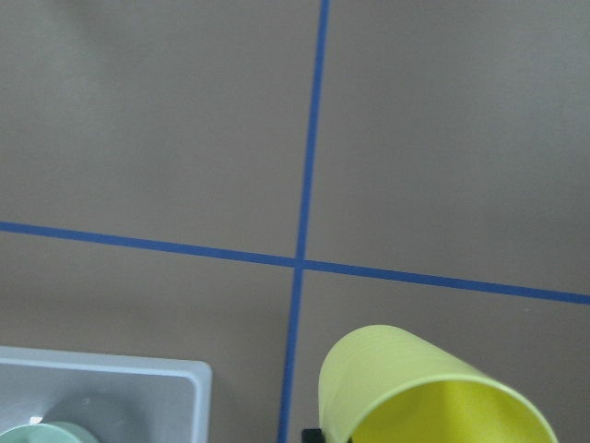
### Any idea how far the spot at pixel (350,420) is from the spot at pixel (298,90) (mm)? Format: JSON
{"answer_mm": 398}

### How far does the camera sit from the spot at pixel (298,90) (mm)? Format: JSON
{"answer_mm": 480}

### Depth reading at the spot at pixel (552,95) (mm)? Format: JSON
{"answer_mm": 484}

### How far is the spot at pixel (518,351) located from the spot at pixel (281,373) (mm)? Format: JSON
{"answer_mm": 245}

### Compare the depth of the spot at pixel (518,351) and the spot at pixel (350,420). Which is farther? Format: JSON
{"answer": "spot at pixel (518,351)"}

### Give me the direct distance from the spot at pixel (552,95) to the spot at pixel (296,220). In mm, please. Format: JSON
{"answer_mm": 324}

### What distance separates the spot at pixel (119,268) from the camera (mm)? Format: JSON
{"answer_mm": 448}

